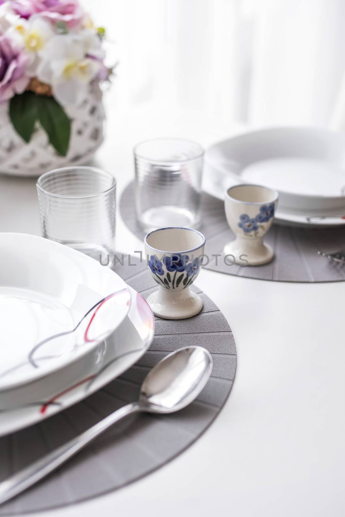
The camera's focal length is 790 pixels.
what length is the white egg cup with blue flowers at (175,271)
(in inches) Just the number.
3.0
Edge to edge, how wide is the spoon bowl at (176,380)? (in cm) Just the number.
3.7
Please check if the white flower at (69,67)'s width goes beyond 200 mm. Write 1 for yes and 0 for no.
0
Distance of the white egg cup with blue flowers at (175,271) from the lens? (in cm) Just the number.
63.2
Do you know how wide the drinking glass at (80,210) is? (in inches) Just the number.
3.0
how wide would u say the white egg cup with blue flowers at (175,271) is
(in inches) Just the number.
1.6
